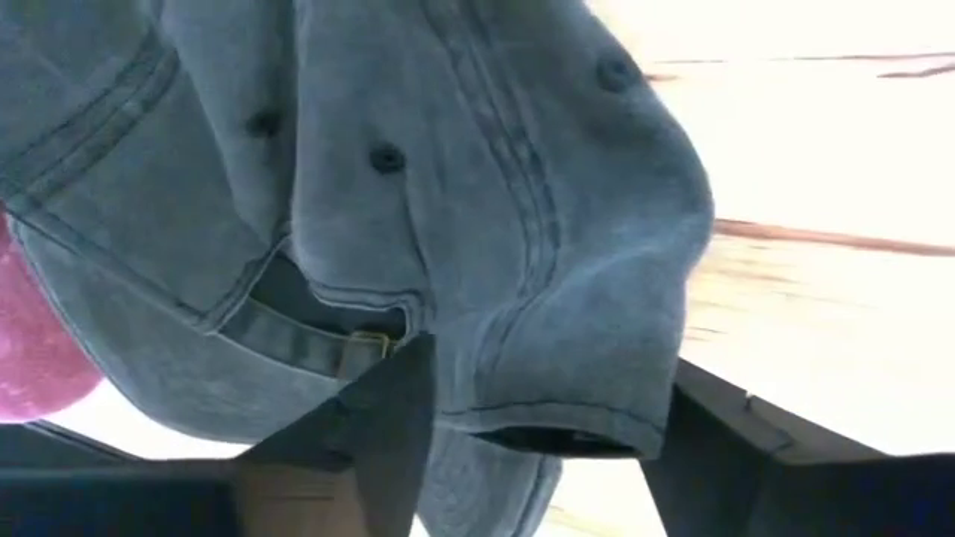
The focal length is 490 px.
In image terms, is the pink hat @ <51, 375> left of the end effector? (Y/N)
Y

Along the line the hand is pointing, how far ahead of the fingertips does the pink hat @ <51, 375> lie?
It's 11.4 cm.

